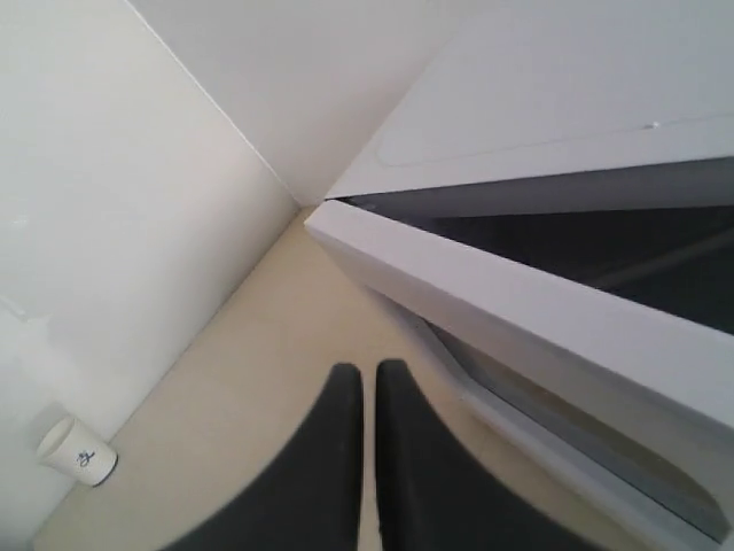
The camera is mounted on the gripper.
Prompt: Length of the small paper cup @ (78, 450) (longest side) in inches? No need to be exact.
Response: It measures roughly 4 inches.

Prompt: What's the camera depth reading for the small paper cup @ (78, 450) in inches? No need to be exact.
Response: 30 inches from the camera.

